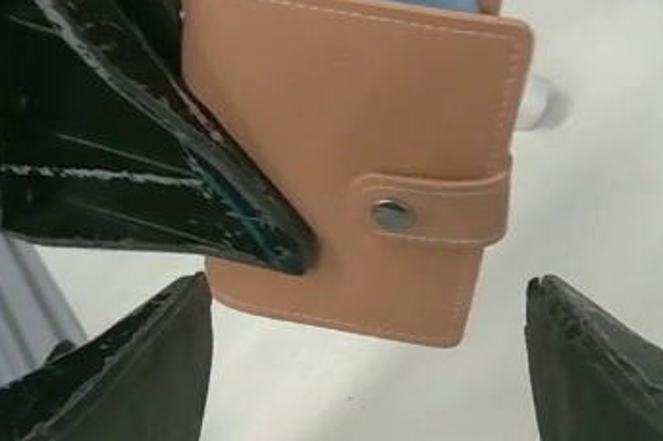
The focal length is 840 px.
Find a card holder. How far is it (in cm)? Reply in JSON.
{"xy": [359, 87], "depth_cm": 18.6}
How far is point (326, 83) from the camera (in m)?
0.187
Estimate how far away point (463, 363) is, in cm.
49.0
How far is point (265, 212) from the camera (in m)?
0.212
